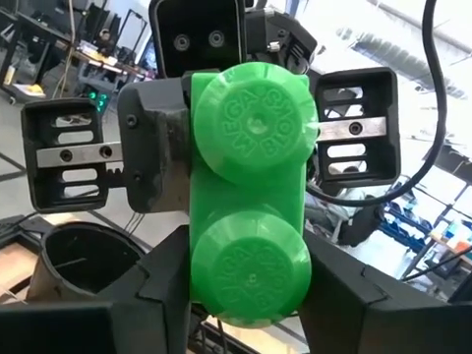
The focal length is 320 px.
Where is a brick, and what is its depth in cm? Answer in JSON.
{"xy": [251, 192], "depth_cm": 8.1}
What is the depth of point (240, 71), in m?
0.071
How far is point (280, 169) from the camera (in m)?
0.074
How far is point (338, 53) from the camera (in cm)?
387.9
